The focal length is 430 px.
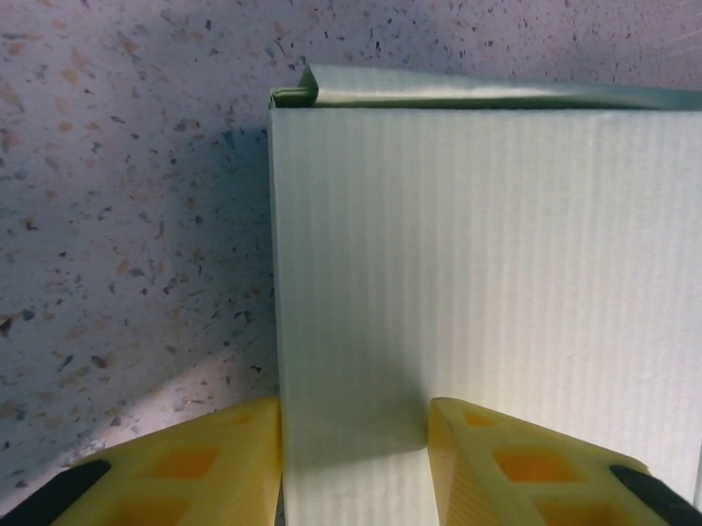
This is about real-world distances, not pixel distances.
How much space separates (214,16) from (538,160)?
0.281 ft

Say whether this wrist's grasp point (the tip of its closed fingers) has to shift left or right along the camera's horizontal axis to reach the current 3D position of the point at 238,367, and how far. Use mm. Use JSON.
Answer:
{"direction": "left", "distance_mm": 32}

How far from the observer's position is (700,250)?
4.39 inches

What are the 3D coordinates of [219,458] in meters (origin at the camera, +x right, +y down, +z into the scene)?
(-0.020, 0.030, 0.066)

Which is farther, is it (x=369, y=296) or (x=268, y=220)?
(x=268, y=220)

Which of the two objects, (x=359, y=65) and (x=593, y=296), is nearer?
(x=593, y=296)

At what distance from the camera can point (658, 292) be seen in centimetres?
11.2

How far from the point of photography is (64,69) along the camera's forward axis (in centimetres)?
8.7

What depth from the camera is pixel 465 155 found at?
0.297ft

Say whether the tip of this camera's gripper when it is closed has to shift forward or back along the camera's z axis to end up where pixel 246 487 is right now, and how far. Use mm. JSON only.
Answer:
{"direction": "back", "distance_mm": 29}

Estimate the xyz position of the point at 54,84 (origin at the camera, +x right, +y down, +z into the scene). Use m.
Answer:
(-0.060, -0.036, 0.086)

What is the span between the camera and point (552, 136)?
9.6 cm

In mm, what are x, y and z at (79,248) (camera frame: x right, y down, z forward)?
(-58, -3, 91)

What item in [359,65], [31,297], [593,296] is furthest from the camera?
[359,65]

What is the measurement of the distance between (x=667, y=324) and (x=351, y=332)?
0.297ft

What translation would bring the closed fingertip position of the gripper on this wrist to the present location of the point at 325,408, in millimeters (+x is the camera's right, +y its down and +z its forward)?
(-7, -4, -4)

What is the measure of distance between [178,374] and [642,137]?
125 millimetres

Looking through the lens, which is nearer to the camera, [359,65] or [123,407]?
[123,407]

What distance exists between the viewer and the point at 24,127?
0.084 m

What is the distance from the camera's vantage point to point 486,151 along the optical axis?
0.302 ft

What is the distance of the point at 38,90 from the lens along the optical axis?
85mm

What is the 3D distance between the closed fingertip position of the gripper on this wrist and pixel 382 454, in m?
0.010

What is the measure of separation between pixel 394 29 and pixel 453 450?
0.429 feet

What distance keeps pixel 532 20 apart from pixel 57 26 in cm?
19.0

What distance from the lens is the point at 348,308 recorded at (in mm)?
87

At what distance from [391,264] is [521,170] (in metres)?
0.037

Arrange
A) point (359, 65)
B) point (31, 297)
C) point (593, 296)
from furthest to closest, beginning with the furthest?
point (359, 65), point (593, 296), point (31, 297)
